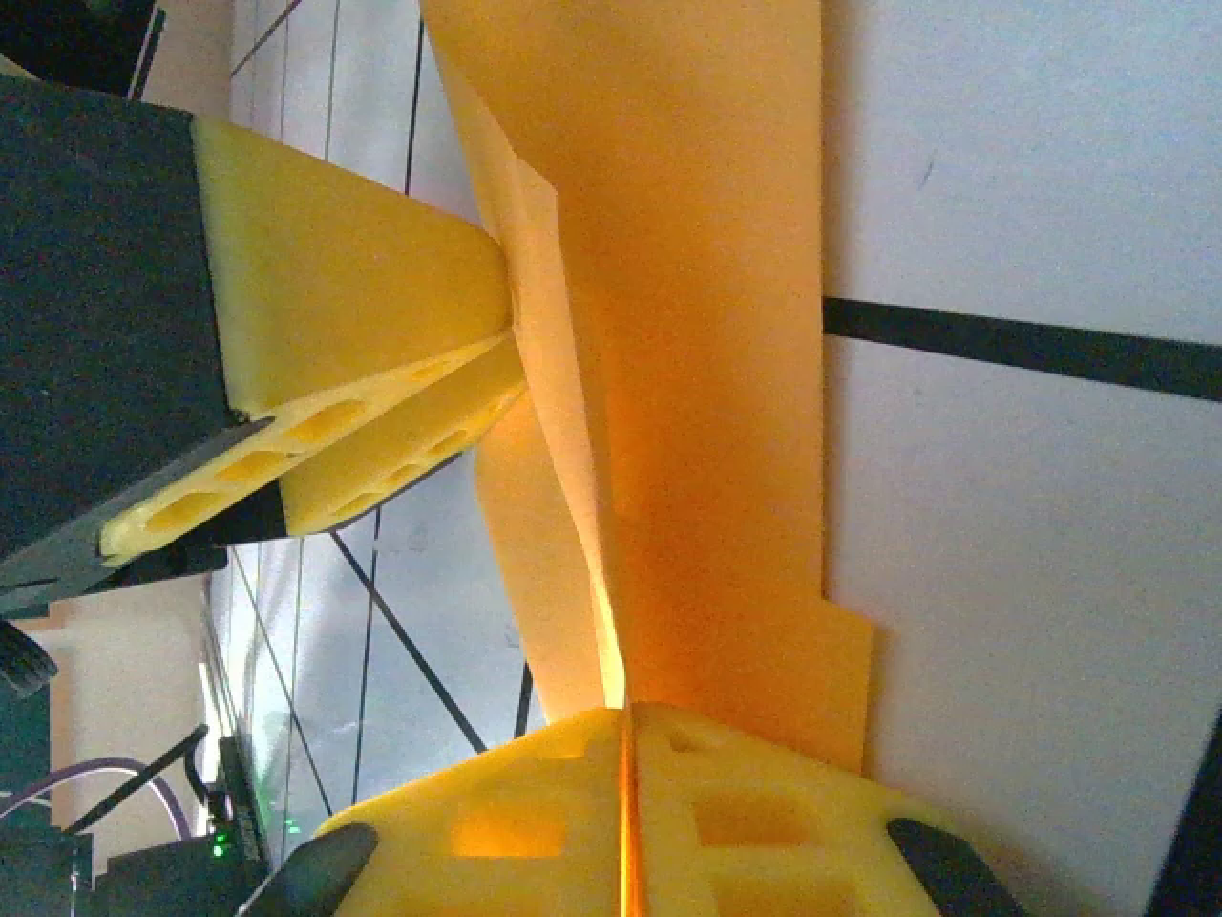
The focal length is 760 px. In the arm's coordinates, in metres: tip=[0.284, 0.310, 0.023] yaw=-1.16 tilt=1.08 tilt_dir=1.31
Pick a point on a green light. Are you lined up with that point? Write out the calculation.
Green light: at (218, 851)
Going straight down, the gripper lands at: (708, 729)
Gap right in the picture ≈ -0.391 m
Gap up in the picture ≈ -0.131 m
Picture right, in the arm's axes = (cos(yaw), sin(yaw)) = (cos(-1.16), sin(-1.16)) = (0.399, -0.917)
Picture up, in the arm's axes = (-sin(yaw), cos(yaw)) = (0.917, 0.399)
Move = gap right · picture right + gap up · picture up = -0.391 · (0.399, -0.917) + (-0.131) · (0.917, 0.399) = (-0.276, 0.306) m
Target = tip + move = (0.284, 0.310) + (-0.276, 0.306) = (0.008, 0.616) m
Distance to move = √((-0.276)² + 0.306²) = 0.412 m
Lined up (within 0.02 m)? 0.412 ≥ 0.02, so no
